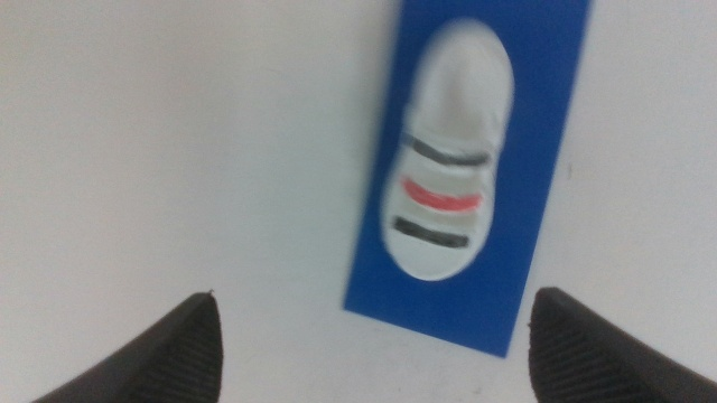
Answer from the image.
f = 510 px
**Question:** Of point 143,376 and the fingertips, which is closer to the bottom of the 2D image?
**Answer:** point 143,376

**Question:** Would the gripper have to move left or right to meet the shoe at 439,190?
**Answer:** right

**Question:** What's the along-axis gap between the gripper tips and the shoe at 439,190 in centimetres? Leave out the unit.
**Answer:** 14.2

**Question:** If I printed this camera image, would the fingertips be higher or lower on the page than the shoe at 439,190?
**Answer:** lower

